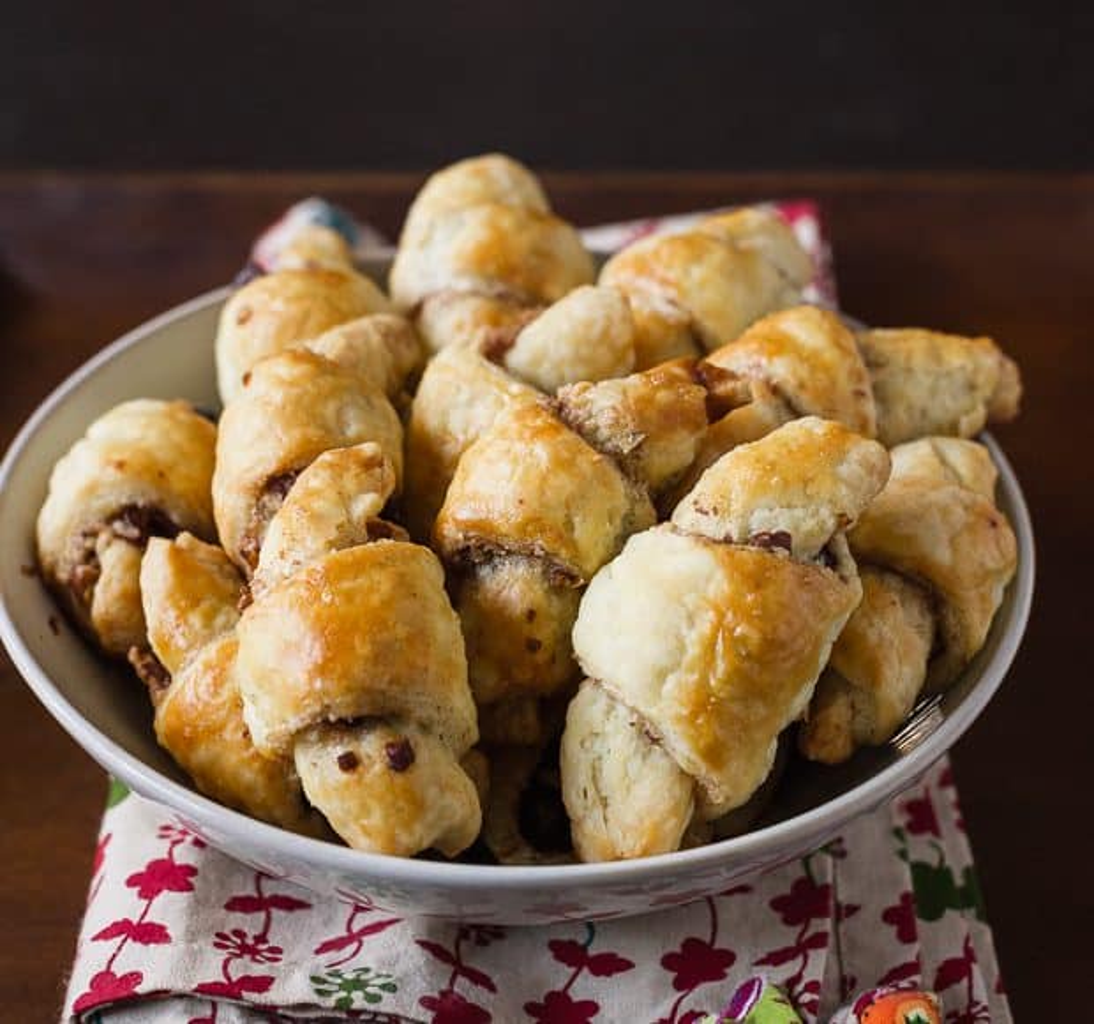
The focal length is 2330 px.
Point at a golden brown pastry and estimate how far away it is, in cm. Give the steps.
Location: (713, 640)
Edge pixels: (586, 858), (837, 424)
Span in pixels = sqrt((837 - 586)^2 + (858 - 424)^2) = 501 px
Physical span: about 8.5 cm
Depth = focal length * physical span / span in pixels = 2330 * 8.5 / 501 = 39.5 cm
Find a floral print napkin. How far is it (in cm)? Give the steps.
Location: (553, 970)
Edge pixels: (80, 934), (976, 885)
Span in pixels = sqrt((976 - 80)^2 + (934 - 885)^2) = 897 px
Physical span: about 16.9 cm
Depth = focal length * physical span / span in pixels = 2330 * 16.9 / 897 = 43.9 cm
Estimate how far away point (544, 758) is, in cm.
42.9
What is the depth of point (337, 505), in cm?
40.7
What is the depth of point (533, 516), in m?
0.406
